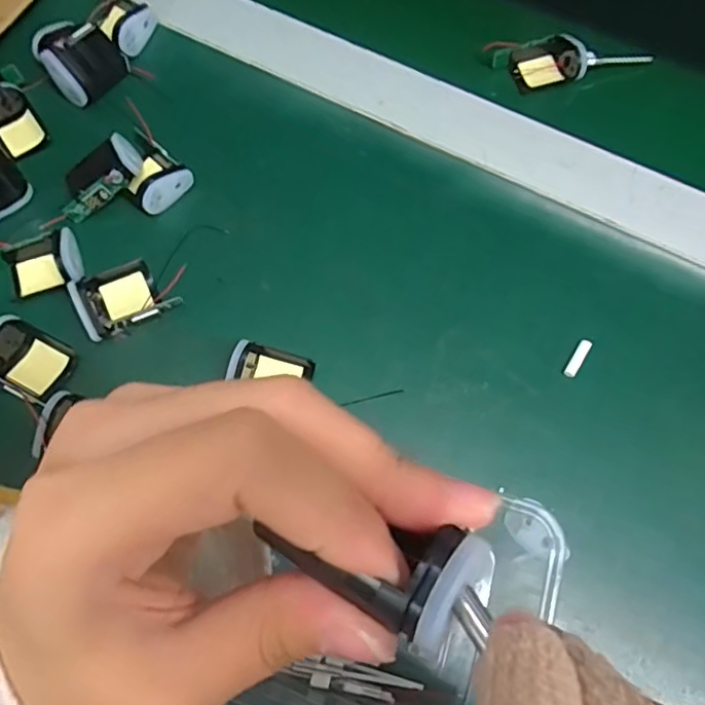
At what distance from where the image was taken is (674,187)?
1.206 feet

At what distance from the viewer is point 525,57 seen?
1.342ft

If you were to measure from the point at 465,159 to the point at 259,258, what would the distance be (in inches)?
5.70

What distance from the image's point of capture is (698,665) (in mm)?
280

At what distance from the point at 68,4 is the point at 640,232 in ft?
1.407

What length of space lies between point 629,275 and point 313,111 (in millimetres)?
225

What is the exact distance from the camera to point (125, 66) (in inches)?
15.77

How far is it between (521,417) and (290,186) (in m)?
0.200

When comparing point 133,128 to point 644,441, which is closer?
point 644,441

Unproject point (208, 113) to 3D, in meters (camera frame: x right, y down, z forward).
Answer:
(-0.095, -0.157, 0.393)

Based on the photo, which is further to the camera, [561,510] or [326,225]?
[326,225]

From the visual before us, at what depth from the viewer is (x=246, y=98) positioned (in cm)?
39.9

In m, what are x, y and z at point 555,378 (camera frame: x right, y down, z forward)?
(0.112, 0.014, 0.329)

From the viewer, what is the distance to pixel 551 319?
1.113 feet

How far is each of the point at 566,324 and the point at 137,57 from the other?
1.088 feet

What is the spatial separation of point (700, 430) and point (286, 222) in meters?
0.263

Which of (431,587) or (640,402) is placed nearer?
(431,587)

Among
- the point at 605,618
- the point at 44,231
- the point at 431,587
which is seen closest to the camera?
the point at 431,587

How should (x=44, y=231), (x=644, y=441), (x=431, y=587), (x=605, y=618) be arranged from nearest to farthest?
(x=431, y=587)
(x=605, y=618)
(x=644, y=441)
(x=44, y=231)

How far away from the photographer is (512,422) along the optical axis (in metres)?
0.321

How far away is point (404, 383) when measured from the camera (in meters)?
0.330

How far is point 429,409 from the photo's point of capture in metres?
0.323

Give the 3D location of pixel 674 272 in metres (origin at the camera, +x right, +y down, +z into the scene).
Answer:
(0.189, -0.047, 0.351)
